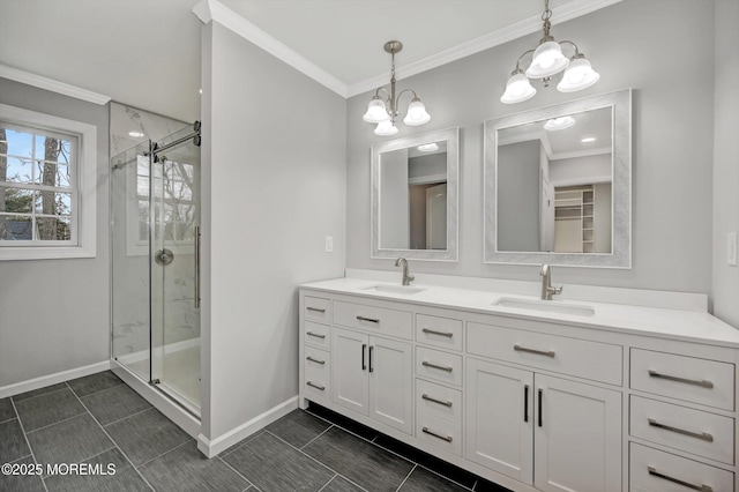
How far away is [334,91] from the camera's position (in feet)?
8.58

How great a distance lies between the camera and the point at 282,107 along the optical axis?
2.19m

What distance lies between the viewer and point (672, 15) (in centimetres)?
153

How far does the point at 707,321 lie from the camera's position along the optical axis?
130cm

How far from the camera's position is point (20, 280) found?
2447mm

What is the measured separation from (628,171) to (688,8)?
0.78 m

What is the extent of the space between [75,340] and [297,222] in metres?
2.30

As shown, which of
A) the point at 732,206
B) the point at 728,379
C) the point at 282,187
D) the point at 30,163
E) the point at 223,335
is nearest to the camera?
the point at 728,379

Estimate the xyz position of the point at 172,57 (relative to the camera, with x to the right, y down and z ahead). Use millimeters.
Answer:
(-1394, -1337, 2207)

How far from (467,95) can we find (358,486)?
242 cm

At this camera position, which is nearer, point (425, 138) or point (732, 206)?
point (732, 206)

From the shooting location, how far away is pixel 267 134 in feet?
6.85

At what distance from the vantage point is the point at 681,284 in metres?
1.51

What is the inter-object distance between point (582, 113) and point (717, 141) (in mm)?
576

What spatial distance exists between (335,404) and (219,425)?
0.69 m

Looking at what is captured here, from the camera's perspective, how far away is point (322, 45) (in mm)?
2127

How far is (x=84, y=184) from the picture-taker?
275 cm

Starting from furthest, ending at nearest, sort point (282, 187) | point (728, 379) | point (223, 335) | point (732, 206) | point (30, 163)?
point (30, 163)
point (282, 187)
point (223, 335)
point (732, 206)
point (728, 379)

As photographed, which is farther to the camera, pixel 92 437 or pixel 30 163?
pixel 30 163

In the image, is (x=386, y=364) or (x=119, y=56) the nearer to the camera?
(x=386, y=364)

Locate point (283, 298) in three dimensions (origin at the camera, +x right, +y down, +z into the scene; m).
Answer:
(-0.61, 0.37, 2.21)

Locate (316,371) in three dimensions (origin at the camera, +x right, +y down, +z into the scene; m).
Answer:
(-0.36, 0.87, 2.16)

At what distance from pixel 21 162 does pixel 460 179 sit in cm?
350
